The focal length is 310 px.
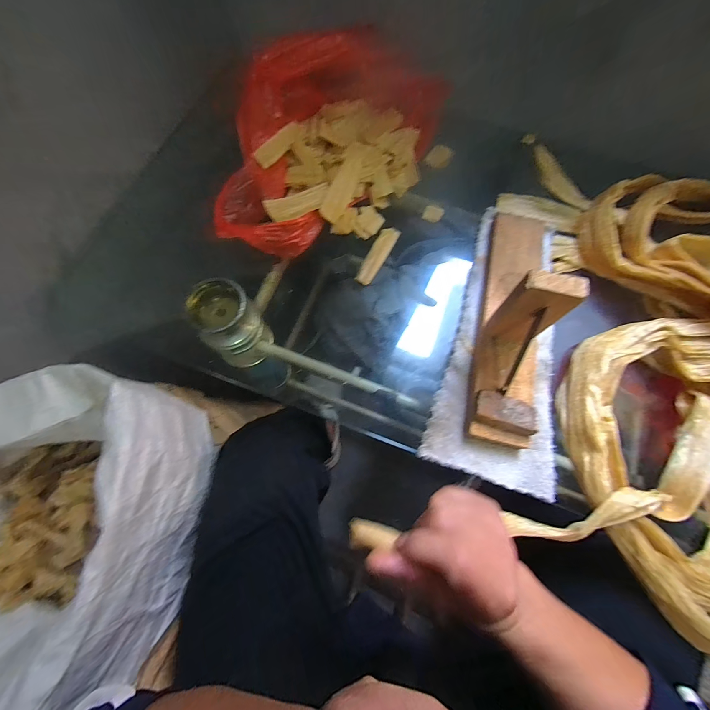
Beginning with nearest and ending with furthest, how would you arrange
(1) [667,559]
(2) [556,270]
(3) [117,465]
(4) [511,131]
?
1. (3) [117,465]
2. (1) [667,559]
3. (2) [556,270]
4. (4) [511,131]

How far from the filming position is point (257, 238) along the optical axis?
1.183ft

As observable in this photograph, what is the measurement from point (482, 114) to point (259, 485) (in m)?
0.635

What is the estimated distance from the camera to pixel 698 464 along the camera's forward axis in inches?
11.62

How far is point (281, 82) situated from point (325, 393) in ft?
1.704

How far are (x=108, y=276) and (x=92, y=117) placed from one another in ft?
0.620

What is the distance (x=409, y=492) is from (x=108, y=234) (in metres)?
0.737

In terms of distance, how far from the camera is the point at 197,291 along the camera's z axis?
37.2 centimetres

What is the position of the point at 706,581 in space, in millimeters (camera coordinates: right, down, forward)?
(297, 190, 266)

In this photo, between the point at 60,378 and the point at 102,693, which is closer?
the point at 102,693

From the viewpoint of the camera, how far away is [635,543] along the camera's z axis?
0.915 ft

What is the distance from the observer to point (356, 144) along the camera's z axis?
1.334 ft

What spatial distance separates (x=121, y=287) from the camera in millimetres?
465

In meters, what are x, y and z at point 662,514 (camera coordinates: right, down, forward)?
(0.280, 0.145, 0.286)

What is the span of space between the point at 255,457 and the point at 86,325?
0.299 m

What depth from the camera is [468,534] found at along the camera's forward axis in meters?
0.199

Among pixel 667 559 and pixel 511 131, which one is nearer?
pixel 667 559

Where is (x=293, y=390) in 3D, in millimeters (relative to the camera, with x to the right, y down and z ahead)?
(-132, 75, 672)

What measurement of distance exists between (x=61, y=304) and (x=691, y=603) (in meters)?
0.718

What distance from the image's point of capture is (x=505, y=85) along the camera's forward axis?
44.4 centimetres

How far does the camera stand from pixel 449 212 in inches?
20.14

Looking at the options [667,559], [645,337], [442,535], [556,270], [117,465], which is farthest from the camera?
[556,270]

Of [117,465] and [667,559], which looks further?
[667,559]
